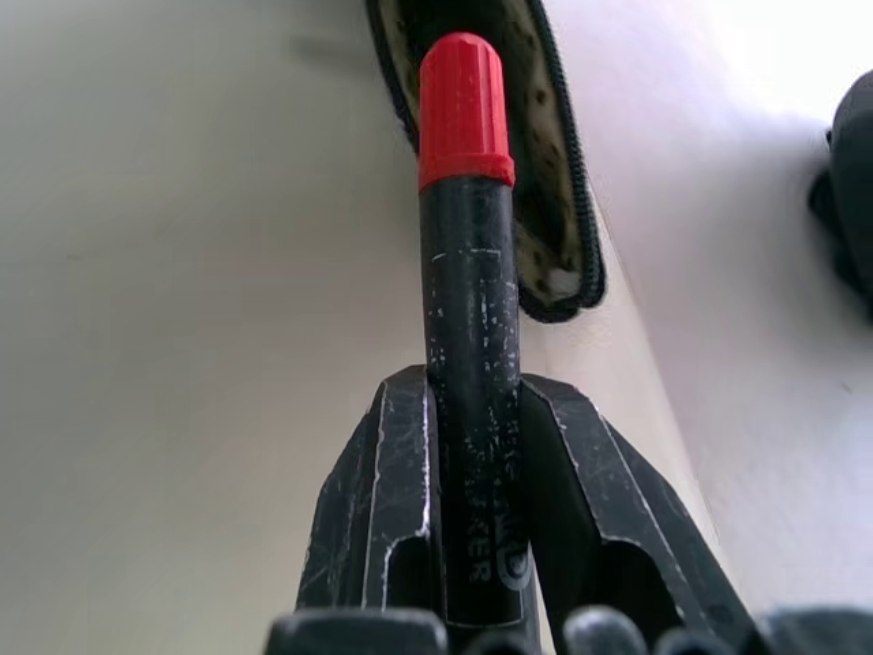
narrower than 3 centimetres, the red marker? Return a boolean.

True

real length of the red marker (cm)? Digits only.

9.9

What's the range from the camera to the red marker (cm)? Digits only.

8.9

